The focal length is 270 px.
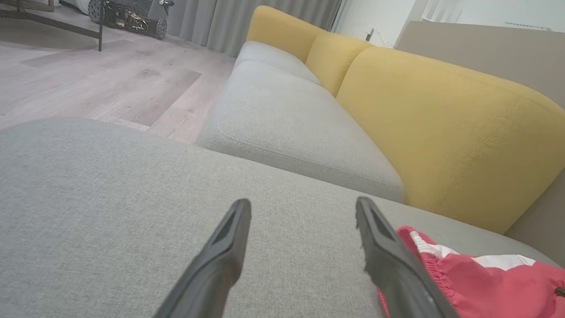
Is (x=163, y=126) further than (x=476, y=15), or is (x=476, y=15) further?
(x=476, y=15)

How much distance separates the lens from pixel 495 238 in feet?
1.687

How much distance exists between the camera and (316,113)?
0.899 metres

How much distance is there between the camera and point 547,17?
1054 mm

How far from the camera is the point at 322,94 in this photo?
1317 mm

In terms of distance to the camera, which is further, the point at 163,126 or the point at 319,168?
the point at 163,126

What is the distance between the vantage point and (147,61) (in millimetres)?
2078

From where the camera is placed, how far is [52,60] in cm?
150.4

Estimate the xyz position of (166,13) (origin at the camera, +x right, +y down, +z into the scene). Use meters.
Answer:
(-1.206, -1.513, 2.964)

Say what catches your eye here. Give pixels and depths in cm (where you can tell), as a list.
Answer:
- yellow backrest [444,128]: 70.7 cm
- garment [498,302]

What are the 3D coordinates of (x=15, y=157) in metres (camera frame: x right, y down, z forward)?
(-0.285, -0.002, 0.292)

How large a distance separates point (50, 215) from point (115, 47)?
2.335m

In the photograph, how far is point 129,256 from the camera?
0.718ft

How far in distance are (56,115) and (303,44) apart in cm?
216.7

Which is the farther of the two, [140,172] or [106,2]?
[106,2]

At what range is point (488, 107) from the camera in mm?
611

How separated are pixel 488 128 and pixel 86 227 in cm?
75.7

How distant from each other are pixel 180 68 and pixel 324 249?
2.244 metres
